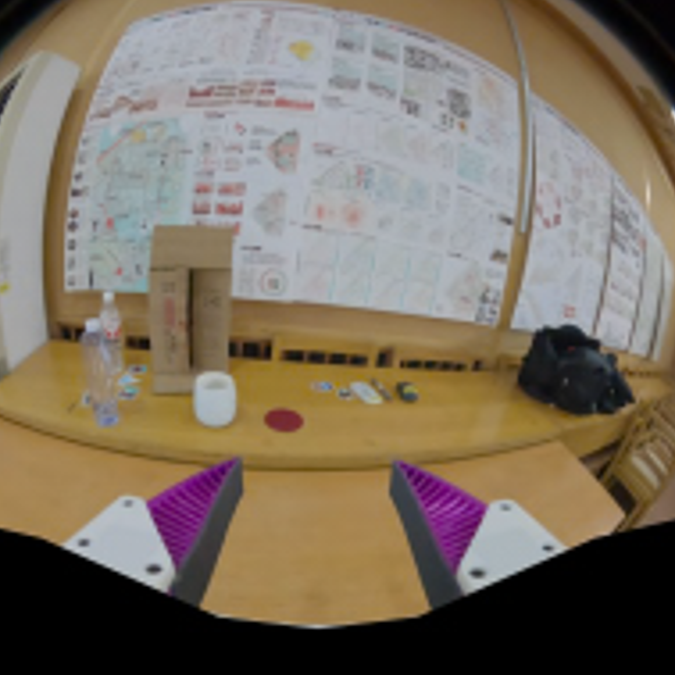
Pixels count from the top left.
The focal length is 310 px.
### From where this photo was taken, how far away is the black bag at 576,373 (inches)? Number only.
33.9

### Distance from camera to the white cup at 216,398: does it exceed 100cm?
No

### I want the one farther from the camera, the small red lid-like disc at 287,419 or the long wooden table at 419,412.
long wooden table

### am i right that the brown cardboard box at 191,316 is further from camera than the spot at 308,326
No

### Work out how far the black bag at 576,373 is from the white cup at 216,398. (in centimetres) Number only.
113.7

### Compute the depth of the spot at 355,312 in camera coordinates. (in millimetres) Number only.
1050

